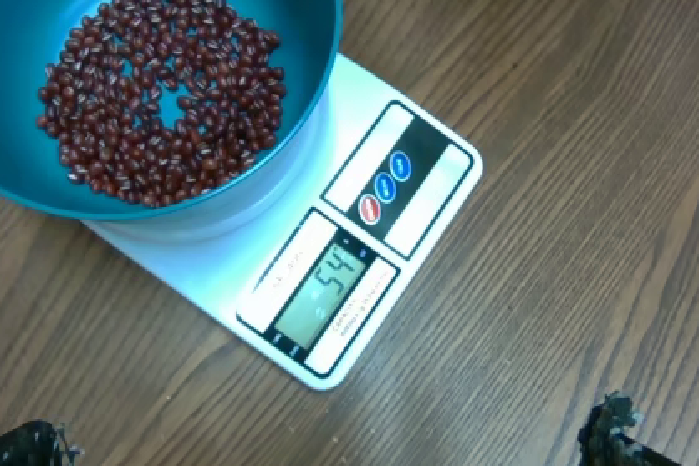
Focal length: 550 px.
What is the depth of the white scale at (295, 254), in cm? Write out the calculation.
True size: about 15.1 cm
Edges: (207, 311), (377, 77)
Apparent size = sqrt((377 - 207)^2 + (311 - 77)^2) = 289 px
Depth = focal length * true size / apparent size = 550 * 15.1 / 289 = 28.7 cm
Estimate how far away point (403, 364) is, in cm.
28.3
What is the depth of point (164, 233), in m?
0.257
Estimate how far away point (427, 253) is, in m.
0.279
